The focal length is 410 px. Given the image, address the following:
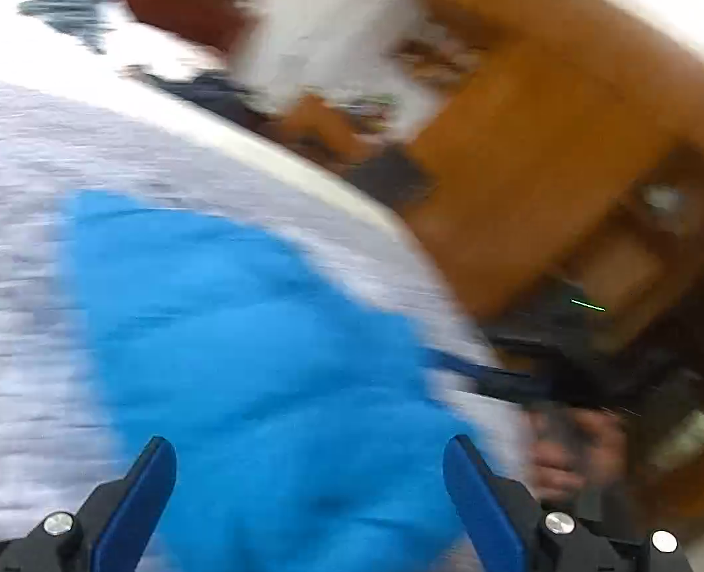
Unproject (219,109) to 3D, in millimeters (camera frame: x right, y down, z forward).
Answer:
(-274, -391, 791)

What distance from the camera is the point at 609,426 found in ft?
0.864

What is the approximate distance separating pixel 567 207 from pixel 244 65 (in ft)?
7.648

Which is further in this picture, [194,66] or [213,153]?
[194,66]

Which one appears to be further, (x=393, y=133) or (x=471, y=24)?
(x=393, y=133)

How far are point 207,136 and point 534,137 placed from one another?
164.4 centimetres

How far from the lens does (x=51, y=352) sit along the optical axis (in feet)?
0.657

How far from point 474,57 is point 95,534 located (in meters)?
3.112

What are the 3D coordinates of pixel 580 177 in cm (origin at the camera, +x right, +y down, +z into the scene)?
(102.9, -51.1, 157.8)

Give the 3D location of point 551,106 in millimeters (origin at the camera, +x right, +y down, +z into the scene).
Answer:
(994, -903, 1693)

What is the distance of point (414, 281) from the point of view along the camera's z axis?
34.58 inches

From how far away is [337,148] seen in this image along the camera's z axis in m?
2.551

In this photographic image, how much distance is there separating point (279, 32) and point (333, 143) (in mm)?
994

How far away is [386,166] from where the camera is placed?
2.177 meters

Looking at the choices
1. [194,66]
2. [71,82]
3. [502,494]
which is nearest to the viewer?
[502,494]

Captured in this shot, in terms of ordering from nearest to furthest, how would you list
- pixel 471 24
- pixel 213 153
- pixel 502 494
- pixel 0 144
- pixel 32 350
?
pixel 502 494, pixel 32 350, pixel 0 144, pixel 213 153, pixel 471 24

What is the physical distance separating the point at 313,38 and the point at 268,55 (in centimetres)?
36.6

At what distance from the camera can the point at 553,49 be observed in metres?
1.702

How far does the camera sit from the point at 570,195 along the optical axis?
5.256 feet

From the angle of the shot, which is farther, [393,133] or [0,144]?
[393,133]

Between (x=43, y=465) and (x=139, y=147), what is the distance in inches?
16.60

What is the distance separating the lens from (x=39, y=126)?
32.7 cm

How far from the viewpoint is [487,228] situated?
1.829 meters
